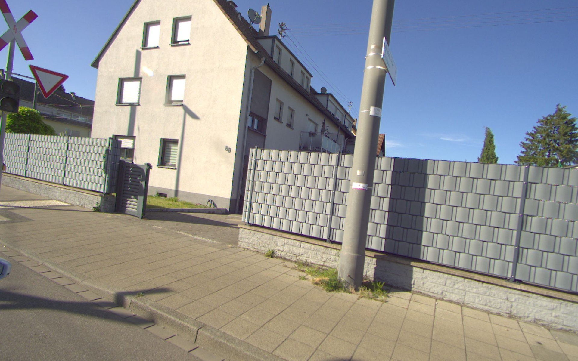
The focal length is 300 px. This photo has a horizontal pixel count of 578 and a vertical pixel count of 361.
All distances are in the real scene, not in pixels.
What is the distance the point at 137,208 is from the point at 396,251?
21.3 ft

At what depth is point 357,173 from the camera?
4137 mm

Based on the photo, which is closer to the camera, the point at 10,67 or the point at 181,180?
the point at 10,67

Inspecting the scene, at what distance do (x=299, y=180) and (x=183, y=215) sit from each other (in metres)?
5.74

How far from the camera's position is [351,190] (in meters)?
4.79

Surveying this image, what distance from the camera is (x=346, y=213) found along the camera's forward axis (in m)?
4.84

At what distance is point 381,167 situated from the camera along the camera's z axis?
15.1 feet

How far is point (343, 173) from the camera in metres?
4.90

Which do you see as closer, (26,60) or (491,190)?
(491,190)

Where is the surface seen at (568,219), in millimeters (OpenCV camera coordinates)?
(3337, 360, 3566)

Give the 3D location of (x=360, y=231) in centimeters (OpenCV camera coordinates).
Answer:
(96, 57, 409)

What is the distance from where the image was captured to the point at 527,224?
375cm

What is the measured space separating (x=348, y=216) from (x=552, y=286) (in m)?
2.55

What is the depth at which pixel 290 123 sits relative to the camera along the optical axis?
689 inches

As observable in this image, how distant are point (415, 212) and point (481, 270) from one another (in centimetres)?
108

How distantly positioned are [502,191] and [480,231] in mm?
567

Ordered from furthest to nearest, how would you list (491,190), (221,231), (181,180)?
(181,180) → (221,231) → (491,190)

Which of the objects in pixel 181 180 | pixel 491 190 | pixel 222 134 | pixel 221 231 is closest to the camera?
pixel 491 190

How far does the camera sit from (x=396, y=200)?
453 centimetres

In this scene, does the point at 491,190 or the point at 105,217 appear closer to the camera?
the point at 491,190

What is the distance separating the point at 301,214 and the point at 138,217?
488cm

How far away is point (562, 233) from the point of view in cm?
359

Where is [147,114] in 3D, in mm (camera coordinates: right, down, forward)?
(-7114, -3546, 14807)
